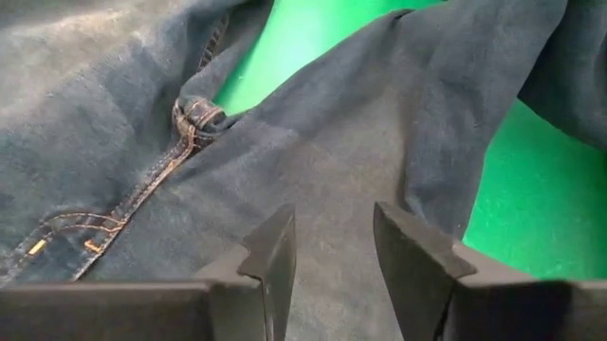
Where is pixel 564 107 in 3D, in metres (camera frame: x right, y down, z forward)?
(0.211, -0.051, 0.243)

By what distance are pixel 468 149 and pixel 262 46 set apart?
186mm

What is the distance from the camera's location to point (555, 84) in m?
0.238

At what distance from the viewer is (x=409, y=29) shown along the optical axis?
0.262 meters

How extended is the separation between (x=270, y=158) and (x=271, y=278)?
0.150 meters

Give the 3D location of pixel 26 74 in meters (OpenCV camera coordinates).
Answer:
(-0.170, -0.060, 0.188)

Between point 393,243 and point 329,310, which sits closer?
point 393,243

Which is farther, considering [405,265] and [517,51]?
[517,51]

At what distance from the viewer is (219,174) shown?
0.196 metres

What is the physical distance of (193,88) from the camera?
7.96 inches

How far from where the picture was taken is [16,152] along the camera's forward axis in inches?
6.41

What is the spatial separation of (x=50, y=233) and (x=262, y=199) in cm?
11.9

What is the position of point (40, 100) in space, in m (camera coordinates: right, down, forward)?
(-0.151, -0.041, 0.175)

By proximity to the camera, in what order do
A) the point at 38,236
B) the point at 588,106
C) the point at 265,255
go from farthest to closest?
the point at 588,106
the point at 38,236
the point at 265,255

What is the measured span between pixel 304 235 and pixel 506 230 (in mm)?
205

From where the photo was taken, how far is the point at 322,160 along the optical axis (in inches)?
8.93

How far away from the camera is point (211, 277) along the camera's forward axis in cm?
5.8

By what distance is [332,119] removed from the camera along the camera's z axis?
0.235 meters

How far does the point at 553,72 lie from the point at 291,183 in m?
0.219

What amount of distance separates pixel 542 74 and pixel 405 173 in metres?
0.136

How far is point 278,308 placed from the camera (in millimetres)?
75

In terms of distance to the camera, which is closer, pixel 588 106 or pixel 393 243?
pixel 393 243

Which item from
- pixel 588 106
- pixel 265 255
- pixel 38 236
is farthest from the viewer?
pixel 588 106
